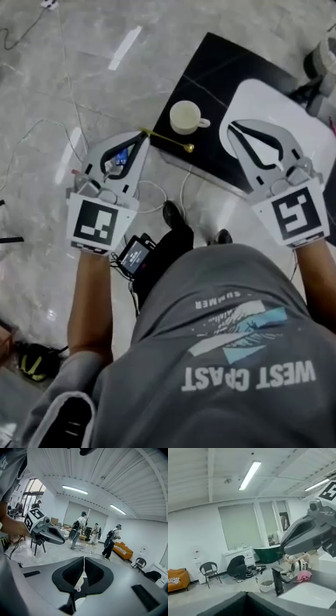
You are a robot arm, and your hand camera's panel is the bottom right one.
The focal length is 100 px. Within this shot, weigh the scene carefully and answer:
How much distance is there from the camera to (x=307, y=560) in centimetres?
204.1

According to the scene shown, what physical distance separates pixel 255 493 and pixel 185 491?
2.549m

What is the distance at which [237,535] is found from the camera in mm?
3766

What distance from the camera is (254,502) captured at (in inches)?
166.22

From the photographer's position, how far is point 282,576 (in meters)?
0.587

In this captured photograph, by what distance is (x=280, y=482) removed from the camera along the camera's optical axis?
140.12 inches

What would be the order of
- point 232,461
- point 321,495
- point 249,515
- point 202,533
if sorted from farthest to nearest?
point 249,515 > point 202,533 > point 232,461 > point 321,495

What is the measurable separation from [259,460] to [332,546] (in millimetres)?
2597

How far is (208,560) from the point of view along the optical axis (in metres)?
3.141

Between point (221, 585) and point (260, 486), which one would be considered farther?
point (260, 486)

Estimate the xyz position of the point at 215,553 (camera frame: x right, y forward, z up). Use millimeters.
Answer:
(-1285, 3277, -761)

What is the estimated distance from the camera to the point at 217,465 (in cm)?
192.2

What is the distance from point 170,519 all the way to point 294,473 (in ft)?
14.818

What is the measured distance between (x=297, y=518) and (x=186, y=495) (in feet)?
16.545

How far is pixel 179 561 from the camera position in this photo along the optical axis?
2.761 metres

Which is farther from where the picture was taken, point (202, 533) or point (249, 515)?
point (249, 515)

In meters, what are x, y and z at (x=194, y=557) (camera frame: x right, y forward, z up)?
(-1.863, 2.787, -0.800)

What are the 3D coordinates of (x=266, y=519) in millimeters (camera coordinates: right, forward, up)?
(629, 4432, 577)

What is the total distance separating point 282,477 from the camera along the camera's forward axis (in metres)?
2.895

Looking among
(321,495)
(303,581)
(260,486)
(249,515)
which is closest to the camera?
(321,495)

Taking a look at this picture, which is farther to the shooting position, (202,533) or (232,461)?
(202,533)

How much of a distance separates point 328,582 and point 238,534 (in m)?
3.424

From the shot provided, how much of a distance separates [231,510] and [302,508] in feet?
13.099
